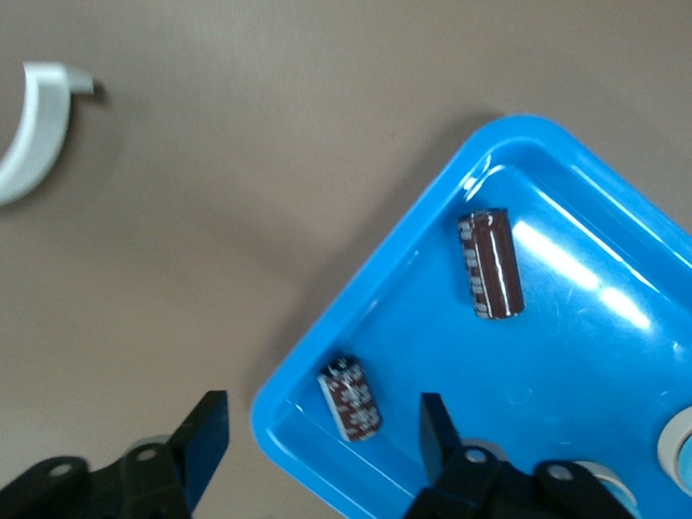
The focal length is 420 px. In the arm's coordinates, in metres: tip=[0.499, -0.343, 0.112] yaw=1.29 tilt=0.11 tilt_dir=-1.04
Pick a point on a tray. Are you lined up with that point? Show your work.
Tray: pixel (315, 369)
Where the gripper would land: (347, 329)
Gap right in the image ~ -0.019 m
Gap up in the image ~ -0.021 m
Image right, in the arm's axes = (cos(yaw), sin(yaw)) = (cos(1.29), sin(1.29)) = (0.277, 0.961)
Image up, in the arm's axes = (-sin(yaw), cos(yaw)) = (-0.961, 0.277)
Move = gap right * image right + gap up * image up = -0.019 * (0.277, 0.961) + (-0.021) * (-0.961, 0.277) = (0.015, -0.024) m
Target = tip + move = (0.499, -0.343) + (0.015, -0.024) = (0.514, -0.367) m
Length of the move = sqrt(0.015**2 + (-0.024)**2) = 0.028 m
Lined up (within 0.02 m)? 0.028 >= 0.02, so no
